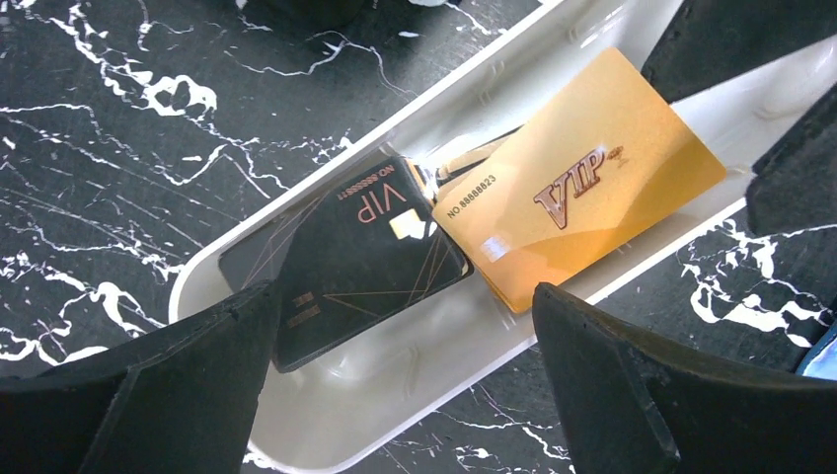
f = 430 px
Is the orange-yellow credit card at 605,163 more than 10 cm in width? no
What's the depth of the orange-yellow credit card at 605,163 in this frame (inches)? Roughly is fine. 6 in
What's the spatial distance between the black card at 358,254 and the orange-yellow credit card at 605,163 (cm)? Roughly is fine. 10 cm
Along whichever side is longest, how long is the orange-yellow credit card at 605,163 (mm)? 89 mm
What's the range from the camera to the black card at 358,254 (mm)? 170 mm
